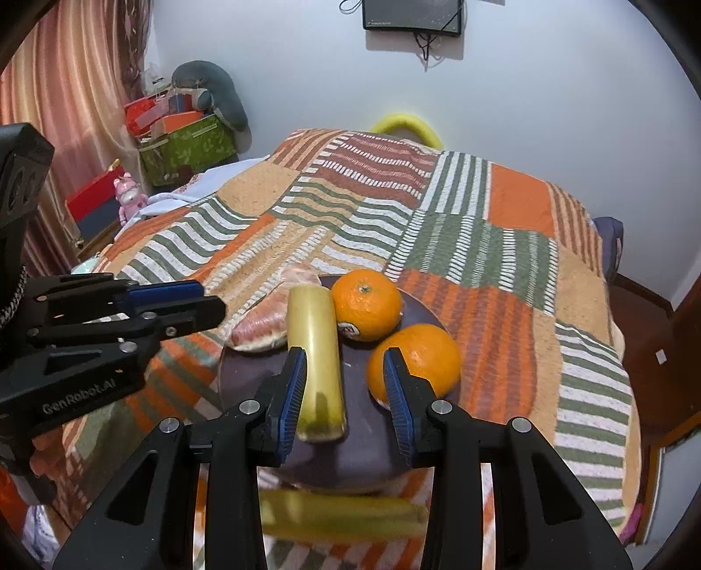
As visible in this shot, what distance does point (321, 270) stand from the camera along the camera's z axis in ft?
0.975

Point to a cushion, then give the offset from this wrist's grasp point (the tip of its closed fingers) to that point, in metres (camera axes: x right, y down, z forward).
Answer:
(228, 95), offset (-0.608, -1.067, 0.932)

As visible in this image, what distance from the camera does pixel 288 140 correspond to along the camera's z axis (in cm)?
55.6

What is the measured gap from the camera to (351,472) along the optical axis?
154mm

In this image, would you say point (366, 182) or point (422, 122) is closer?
point (366, 182)

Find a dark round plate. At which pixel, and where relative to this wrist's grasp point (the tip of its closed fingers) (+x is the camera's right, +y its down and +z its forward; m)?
(373, 461), offset (0.020, 0.081, 0.031)

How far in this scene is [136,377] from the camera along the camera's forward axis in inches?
2.64

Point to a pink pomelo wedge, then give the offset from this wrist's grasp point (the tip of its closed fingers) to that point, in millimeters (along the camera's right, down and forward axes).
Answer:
[263,327], offset (-65, -7, 82)

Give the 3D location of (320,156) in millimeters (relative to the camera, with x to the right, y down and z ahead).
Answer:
(-39, -234, 432)

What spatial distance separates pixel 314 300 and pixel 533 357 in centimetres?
21.3

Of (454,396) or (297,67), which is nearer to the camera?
(454,396)

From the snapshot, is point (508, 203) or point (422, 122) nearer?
point (508, 203)

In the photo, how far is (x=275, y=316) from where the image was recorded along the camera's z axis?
216 mm

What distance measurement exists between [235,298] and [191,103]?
57.62 inches

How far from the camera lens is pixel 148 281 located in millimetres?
270

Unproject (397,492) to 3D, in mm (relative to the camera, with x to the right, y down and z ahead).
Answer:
(38, 139, 146)

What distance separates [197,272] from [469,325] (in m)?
0.295

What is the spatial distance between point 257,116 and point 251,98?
0.121 m

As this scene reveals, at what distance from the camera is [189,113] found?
1.027 meters

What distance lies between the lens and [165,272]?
0.280m
